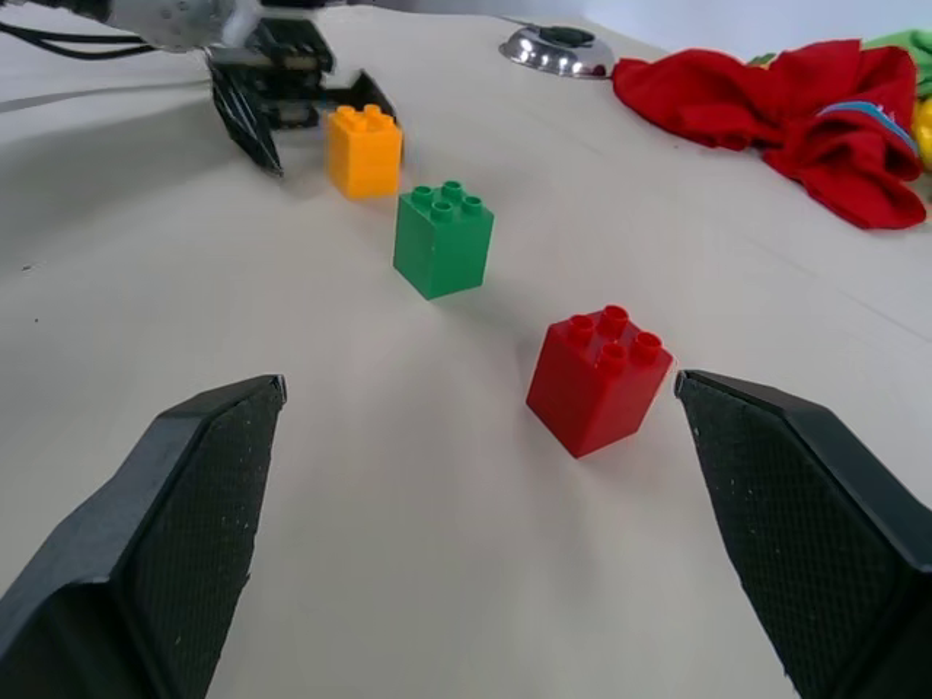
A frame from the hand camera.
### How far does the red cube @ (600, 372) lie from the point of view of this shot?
The z-distance from the camera to the red cube @ (600, 372) is 18.0 centimeters.

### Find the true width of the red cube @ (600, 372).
The width across the red cube @ (600, 372) works out to 4.6 centimeters.

